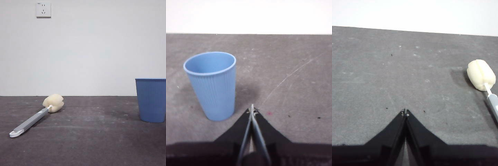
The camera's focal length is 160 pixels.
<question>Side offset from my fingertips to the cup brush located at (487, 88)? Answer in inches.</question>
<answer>7 right</answer>
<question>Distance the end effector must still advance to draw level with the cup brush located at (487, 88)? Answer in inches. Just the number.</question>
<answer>8</answer>
